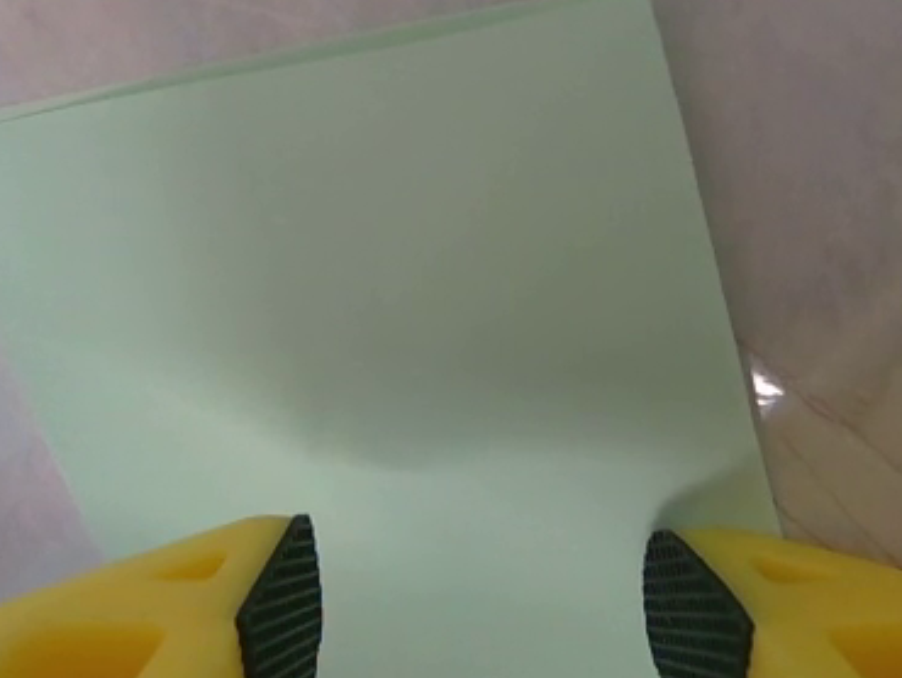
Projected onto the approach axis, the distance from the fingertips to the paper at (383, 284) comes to 10 mm.
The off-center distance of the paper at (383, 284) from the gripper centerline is 10 mm left.
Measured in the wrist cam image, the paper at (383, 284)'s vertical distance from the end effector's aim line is 25 mm up.
